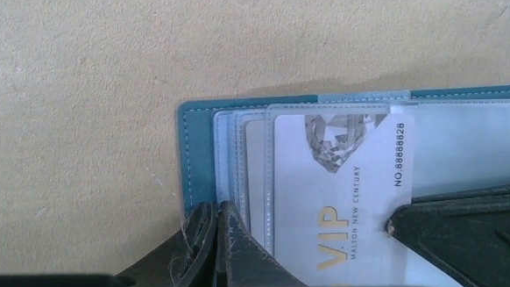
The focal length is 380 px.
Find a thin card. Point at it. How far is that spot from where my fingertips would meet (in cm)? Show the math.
Where the fingertips would meet: pixel (218, 210), depth: about 14.8 cm
Thin card: pixel (342, 152), depth: about 14.5 cm
Forward = object depth - fingertip depth = 14.5 - 14.8 = -0.3 cm
Right of the fingertips: about 4.8 cm
Down from the fingertips: about -2.3 cm
Straight-line distance = sqrt(forward^2 + right^2 + down^2) = sqrt((-0.3)^2 + 4.8^2 + (-2.3)^2) = 5.3 cm
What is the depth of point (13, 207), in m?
0.133
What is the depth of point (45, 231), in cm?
13.7
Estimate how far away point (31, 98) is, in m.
0.130
